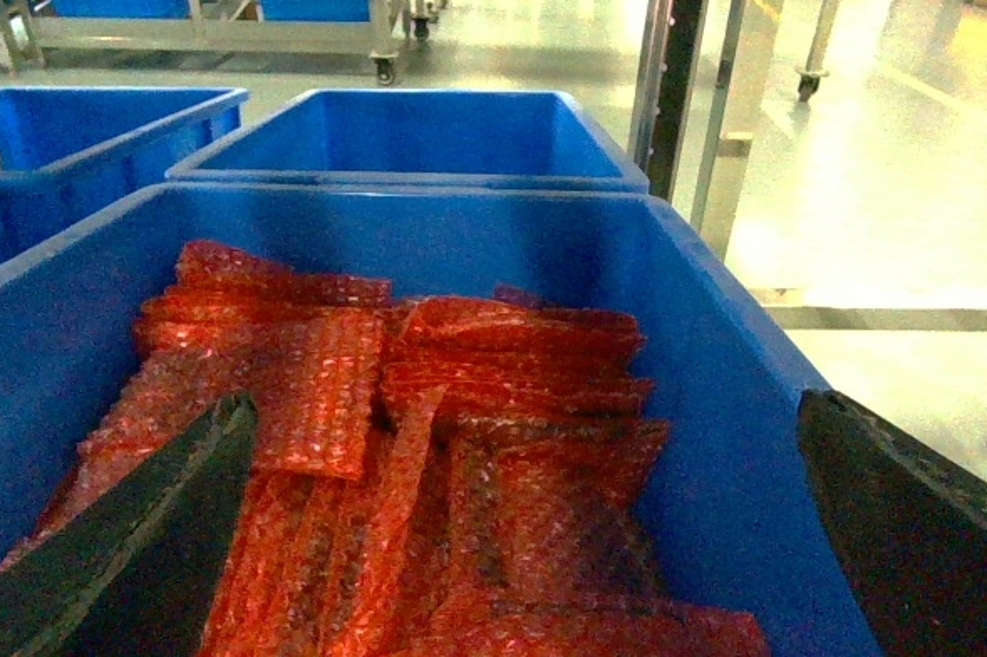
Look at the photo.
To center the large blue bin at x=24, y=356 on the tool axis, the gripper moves 0.215 metres to the left and 0.120 metres down.
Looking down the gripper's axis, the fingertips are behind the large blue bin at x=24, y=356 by 0.167 metres.
